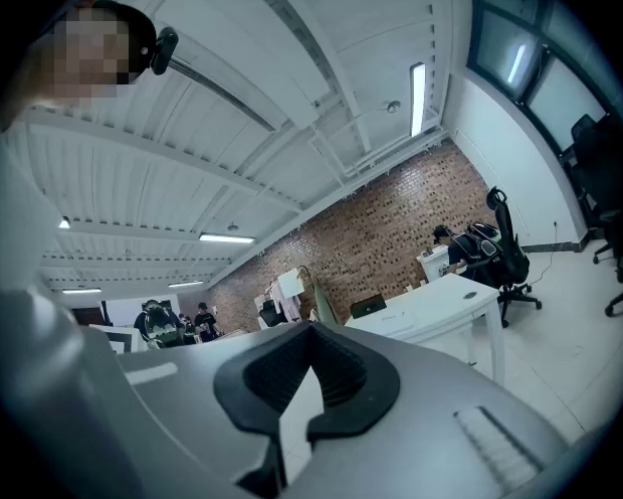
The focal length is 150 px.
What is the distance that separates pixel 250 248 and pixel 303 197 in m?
2.127

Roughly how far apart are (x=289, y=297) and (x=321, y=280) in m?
0.722

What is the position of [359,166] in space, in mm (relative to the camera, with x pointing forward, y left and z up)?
(2366, -831, 1443)

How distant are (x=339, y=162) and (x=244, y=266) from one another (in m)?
3.719

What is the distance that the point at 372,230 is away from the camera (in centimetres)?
261.3

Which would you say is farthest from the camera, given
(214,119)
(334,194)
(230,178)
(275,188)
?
(334,194)

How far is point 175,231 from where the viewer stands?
2313 millimetres

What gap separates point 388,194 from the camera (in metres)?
2.469

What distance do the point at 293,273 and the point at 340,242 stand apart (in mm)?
1071

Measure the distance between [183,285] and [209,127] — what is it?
5053mm

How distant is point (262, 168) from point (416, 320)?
241.0 cm

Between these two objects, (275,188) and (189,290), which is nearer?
(275,188)

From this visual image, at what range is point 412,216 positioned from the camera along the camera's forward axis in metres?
2.273

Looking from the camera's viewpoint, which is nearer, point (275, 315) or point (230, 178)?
point (230, 178)

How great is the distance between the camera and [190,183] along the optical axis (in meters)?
1.662

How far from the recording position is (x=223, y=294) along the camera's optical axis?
16.039 ft

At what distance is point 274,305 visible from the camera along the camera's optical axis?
9.438 ft

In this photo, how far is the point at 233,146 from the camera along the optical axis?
149.2 centimetres

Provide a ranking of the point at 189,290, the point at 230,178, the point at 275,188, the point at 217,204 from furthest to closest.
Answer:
the point at 189,290, the point at 275,188, the point at 217,204, the point at 230,178

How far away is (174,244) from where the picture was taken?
8.789 ft

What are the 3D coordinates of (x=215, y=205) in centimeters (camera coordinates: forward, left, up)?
(219.3, 157.9, 71.3)

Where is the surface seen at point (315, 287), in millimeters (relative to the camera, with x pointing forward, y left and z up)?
(2672, -63, -678)

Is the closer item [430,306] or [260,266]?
[430,306]
